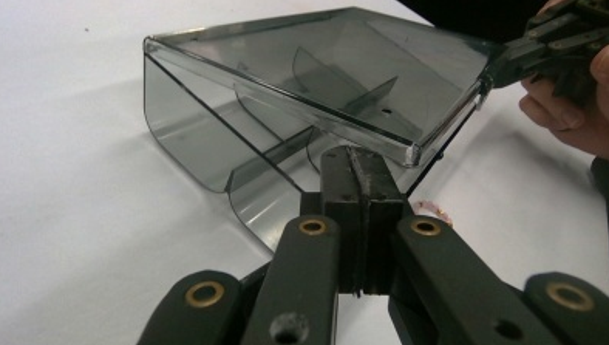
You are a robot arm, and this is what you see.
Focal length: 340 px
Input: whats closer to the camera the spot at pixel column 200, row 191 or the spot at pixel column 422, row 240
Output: The spot at pixel column 422, row 240.
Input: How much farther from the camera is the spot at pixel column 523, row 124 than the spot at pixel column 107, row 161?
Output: 22.1 cm.
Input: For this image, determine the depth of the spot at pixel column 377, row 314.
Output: 15.0 cm.
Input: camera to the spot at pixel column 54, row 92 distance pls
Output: 17.1 cm.
